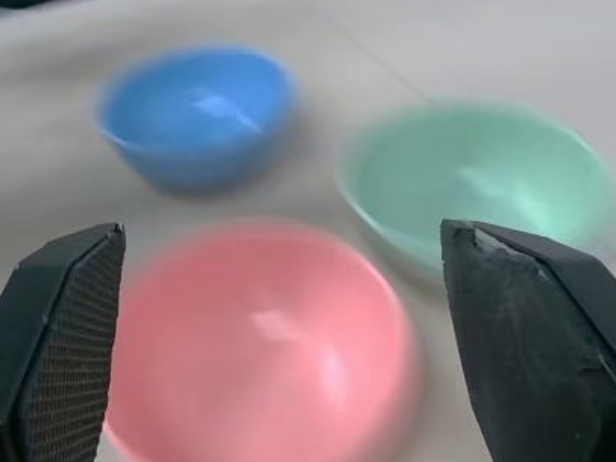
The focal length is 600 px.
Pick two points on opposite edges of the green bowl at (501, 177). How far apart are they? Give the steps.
Physical size ≈ 13.3 cm
Edge pixels: (356, 210), (599, 156)
Size in pixels = √((599 − 356)² + (210 − 156)²) = 249 px
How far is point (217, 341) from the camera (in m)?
0.303
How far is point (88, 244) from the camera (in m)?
0.088
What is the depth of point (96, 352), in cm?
8.5
